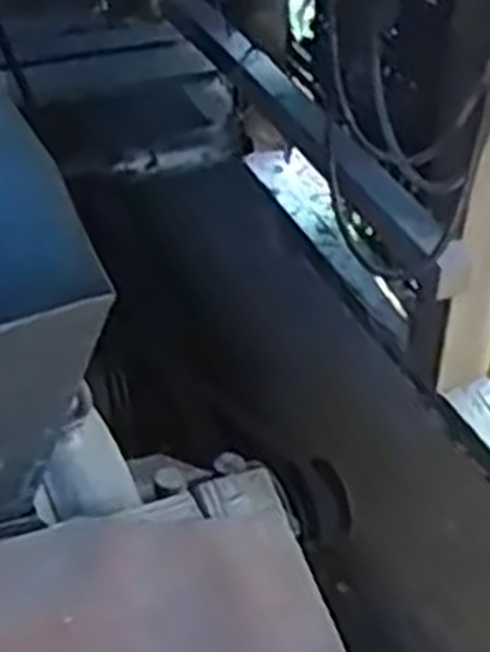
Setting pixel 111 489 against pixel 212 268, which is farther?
pixel 212 268

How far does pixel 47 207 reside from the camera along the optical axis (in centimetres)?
73.0

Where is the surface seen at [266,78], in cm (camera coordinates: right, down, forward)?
(3.2, -38.2, 167.7)

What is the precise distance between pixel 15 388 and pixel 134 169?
1159 millimetres

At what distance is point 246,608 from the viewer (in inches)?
25.99

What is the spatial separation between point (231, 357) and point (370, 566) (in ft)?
1.446

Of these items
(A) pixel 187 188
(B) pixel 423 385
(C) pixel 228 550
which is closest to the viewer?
(C) pixel 228 550

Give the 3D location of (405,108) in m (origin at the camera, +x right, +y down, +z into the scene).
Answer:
(0.226, -0.306, 1.534)

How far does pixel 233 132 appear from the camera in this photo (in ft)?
5.659

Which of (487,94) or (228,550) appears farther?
(487,94)

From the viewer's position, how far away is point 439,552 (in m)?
1.459

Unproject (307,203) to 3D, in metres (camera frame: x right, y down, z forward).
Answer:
(0.103, -0.201, 1.784)

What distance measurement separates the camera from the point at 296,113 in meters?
1.586

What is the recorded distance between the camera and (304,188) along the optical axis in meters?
1.860

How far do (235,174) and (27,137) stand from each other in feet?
3.397

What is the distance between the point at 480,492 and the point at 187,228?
2.181 feet

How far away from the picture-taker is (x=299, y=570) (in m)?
0.681

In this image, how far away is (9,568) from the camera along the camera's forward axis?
0.638 metres

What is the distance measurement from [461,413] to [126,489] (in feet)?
2.535

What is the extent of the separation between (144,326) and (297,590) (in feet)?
3.874

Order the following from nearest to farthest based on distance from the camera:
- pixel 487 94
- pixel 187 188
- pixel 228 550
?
pixel 228 550
pixel 487 94
pixel 187 188

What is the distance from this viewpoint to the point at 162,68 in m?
2.165
